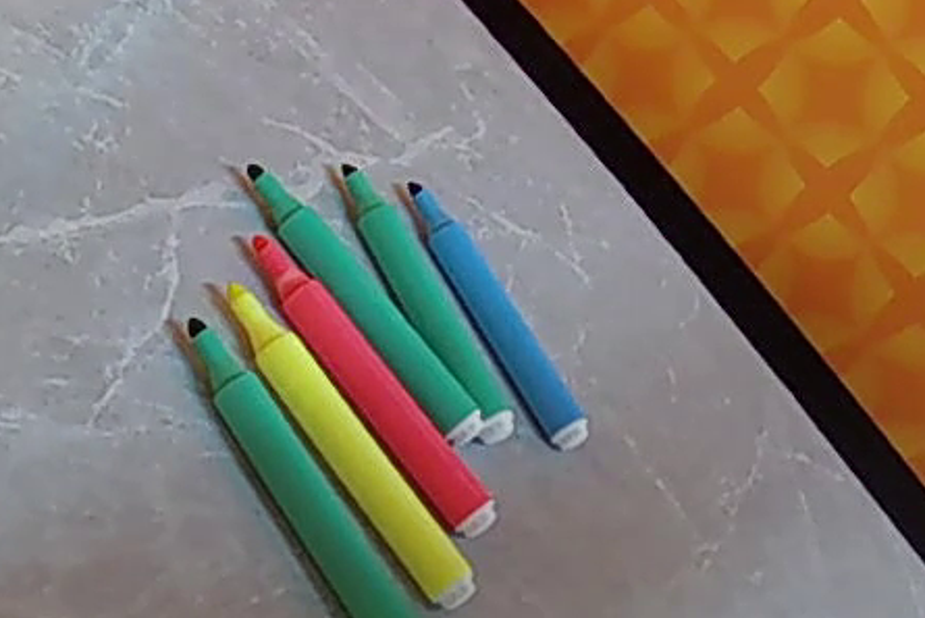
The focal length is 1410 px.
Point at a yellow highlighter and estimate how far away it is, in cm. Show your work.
Pixel: (287, 367)
Endpoints: (228, 289), (462, 600)
Span in the image = √((462 − 228)² + (600 − 289)²) = 389 px
Physical span ≈ 12.1 cm
Distance = focal length × physical span ÷ span in the image = 1410 × 12.1 ÷ 389 = 43.9 cm
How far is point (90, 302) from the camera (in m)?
0.391
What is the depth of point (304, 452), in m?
0.399
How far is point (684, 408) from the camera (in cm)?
60.5
